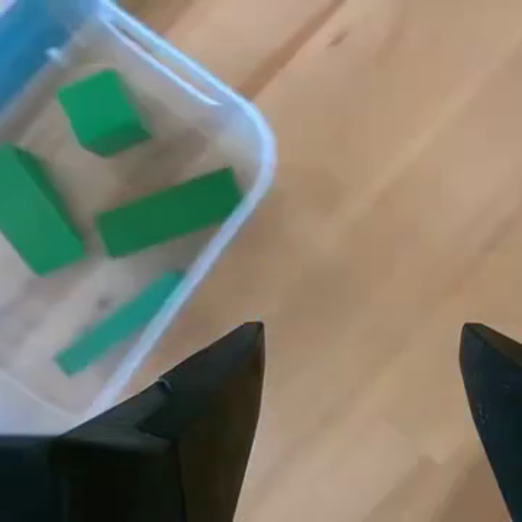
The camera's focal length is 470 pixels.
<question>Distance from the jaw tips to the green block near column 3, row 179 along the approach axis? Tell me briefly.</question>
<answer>14.0cm or so.</answer>
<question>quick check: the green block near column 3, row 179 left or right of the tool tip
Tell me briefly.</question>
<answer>I'd say left.</answer>
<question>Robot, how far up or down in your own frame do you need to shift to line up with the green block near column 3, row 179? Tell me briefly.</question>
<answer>1.6cm up in the tool frame.</answer>
